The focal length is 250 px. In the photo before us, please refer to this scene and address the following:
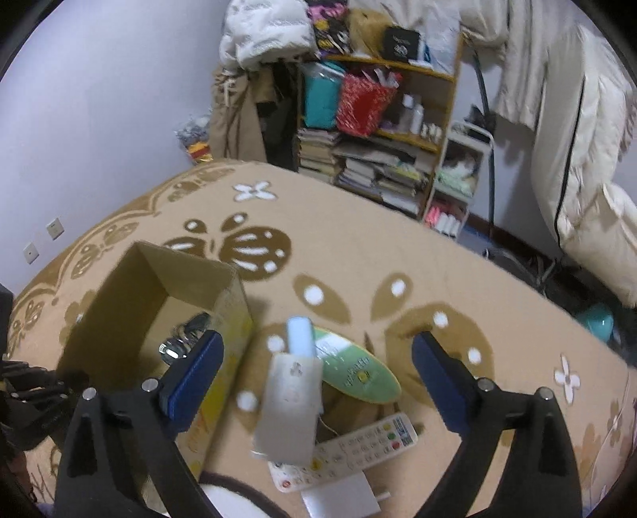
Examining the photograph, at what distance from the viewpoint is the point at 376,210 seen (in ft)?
1.525

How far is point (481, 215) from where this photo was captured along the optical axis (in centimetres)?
110.5

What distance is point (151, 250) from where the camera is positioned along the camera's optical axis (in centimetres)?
22.4

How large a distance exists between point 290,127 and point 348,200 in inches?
35.92

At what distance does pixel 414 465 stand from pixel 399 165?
3.582ft

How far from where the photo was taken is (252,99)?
3.139 ft

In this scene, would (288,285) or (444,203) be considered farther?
(444,203)

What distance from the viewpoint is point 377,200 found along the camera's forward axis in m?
1.128

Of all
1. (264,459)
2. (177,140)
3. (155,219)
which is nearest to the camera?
(264,459)

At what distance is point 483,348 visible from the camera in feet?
0.861

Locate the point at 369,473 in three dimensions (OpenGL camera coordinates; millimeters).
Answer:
(52, -206, -175)

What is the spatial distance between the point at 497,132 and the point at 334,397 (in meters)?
1.265

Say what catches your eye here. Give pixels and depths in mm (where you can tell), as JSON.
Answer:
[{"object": "white power strip", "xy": [290, 402], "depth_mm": 186}, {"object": "box", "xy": [119, 303], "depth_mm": 206}, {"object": "white charger", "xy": [342, 497]}, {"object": "white remote", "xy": [350, 450], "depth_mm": 180}, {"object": "green oval pack", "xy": [354, 366], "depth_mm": 252}, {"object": "pale blue tube", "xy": [299, 335], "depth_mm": 253}]

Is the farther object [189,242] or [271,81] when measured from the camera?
[271,81]

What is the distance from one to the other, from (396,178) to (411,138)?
20.4 cm

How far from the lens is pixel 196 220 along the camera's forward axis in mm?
408

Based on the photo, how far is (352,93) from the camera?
2.529 ft

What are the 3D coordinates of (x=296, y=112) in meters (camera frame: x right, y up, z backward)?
(-0.107, 0.773, -1.072)
